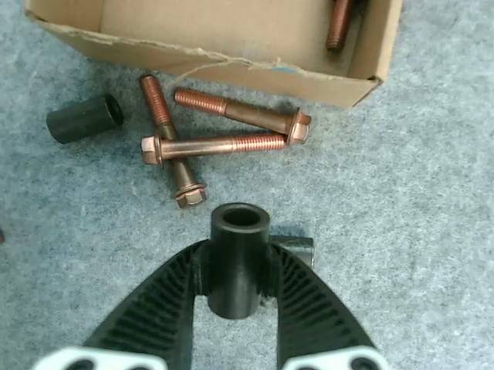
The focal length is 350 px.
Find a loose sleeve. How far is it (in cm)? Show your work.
Position in the image: (83, 118)
Opposite edges: (79, 103), (90, 136)
Apparent span = √((90 - 79)² + (136 - 103)²) = 35 px
Physical span ≈ 1.8 cm
Distance = focal length × physical span / apparent span = 350 × 1.8 / 35 = 18.0 cm
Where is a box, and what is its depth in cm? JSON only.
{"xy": [231, 69], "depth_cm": 16.1}
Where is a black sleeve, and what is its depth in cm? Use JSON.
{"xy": [235, 278], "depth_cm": 11.0}
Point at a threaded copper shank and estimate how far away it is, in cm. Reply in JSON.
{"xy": [337, 22], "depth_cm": 18.6}
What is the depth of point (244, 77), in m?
0.170
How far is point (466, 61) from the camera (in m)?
0.193
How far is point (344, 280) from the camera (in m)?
0.195
